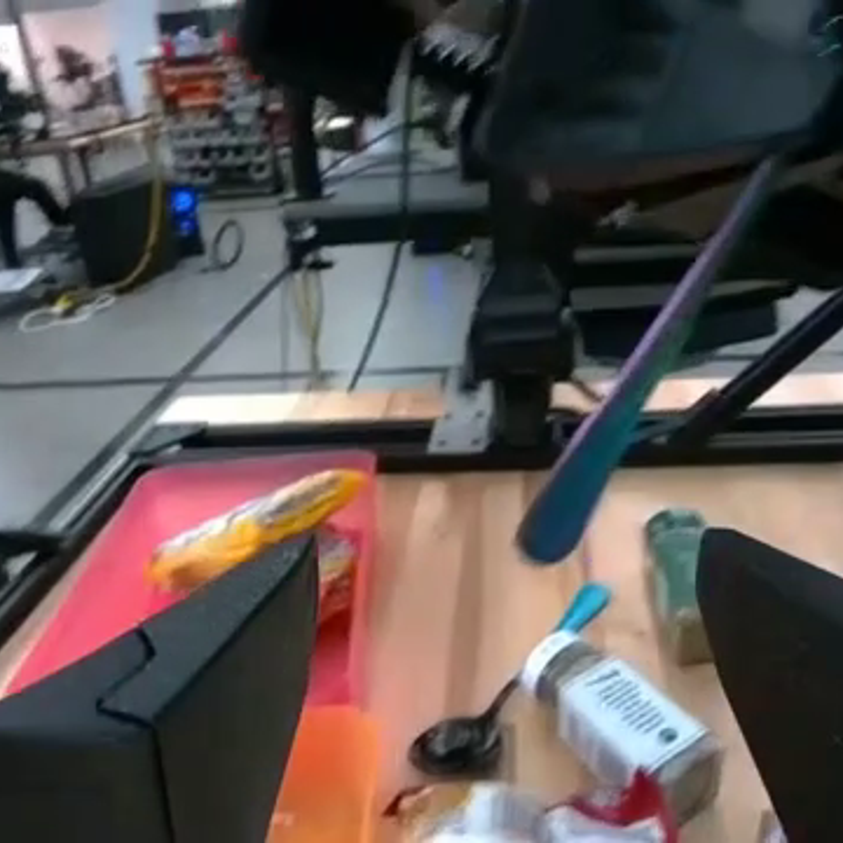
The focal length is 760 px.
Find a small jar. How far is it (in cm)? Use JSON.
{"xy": [628, 729], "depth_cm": 37.3}
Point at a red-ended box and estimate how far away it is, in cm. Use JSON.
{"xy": [181, 495], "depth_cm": 61.3}
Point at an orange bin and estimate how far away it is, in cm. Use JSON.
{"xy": [326, 799], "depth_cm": 39.0}
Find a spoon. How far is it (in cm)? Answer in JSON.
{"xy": [457, 750], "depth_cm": 40.3}
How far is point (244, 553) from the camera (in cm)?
48.0
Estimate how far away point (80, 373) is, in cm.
338.3
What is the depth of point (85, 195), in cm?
424.8
